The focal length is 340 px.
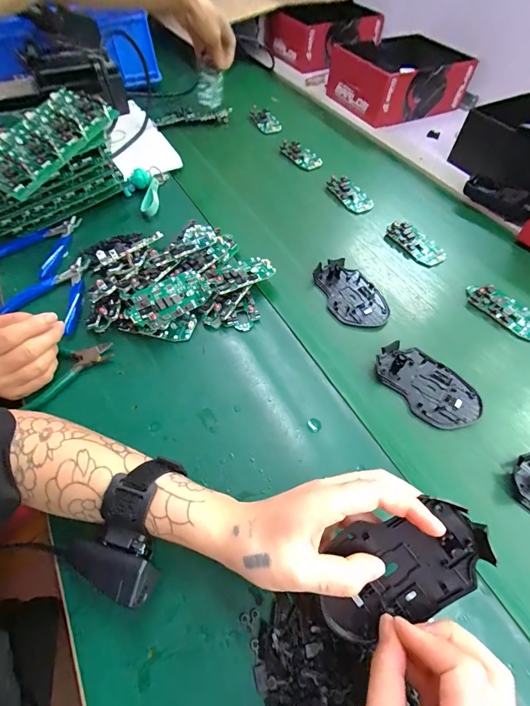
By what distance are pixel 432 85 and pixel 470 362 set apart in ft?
2.083

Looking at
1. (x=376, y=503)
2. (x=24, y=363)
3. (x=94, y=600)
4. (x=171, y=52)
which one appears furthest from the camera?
(x=171, y=52)

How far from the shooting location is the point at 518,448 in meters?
0.334

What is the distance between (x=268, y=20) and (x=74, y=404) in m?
1.065

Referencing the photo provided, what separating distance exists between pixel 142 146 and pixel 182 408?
55.6cm

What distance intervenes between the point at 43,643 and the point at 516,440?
1.830 feet

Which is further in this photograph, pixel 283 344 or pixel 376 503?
pixel 283 344

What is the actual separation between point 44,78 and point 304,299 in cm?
60.1

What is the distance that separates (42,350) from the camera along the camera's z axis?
0.346 metres

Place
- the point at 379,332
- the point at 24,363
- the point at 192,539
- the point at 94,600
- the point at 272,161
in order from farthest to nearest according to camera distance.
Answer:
the point at 272,161 → the point at 379,332 → the point at 24,363 → the point at 94,600 → the point at 192,539

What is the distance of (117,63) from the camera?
2.180ft

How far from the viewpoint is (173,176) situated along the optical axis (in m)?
0.596

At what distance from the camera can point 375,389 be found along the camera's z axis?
379 mm

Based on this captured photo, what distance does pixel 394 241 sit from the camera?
0.507m

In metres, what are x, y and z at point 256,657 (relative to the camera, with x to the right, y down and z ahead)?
(-0.006, 0.226, 0.249)

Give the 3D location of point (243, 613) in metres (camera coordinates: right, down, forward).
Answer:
(-0.017, 0.203, 0.263)

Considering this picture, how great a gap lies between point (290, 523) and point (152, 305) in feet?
0.901

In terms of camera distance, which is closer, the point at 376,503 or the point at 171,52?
the point at 376,503

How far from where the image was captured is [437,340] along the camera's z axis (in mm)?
409

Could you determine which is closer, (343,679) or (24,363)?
(343,679)

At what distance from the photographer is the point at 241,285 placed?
0.413 metres

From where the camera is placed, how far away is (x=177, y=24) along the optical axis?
2.154 feet

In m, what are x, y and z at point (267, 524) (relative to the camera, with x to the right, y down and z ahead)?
(0.002, 0.115, 0.226)
